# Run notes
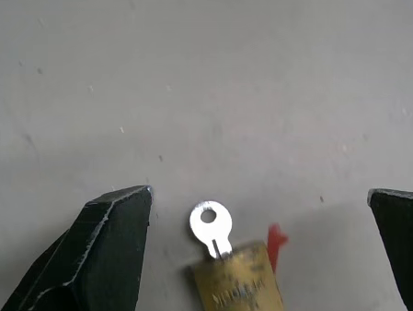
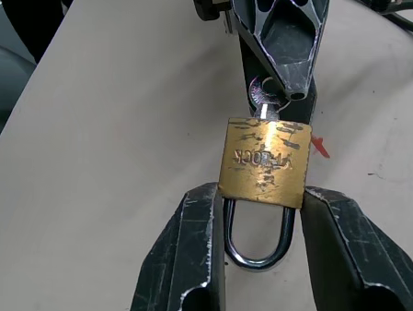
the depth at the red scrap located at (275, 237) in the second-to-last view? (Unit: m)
Somewhere near 0.116 metres.
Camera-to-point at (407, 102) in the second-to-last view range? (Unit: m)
0.136 metres or so.
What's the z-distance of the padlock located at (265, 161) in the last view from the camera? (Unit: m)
Looks like 0.102 metres.
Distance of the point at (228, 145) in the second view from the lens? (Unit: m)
The point at (228, 145) in the second view sits about 0.107 metres away.
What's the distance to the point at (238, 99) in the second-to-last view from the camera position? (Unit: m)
Roughly 0.125 metres.
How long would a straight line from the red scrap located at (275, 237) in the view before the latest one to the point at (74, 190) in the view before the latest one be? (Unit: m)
Just about 0.064 metres.
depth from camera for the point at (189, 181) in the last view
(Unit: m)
Its depth is about 0.197 metres.
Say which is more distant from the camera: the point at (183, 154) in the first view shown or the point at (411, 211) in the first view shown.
The point at (183, 154) in the first view shown is farther.
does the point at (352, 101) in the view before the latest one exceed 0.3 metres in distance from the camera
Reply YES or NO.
NO
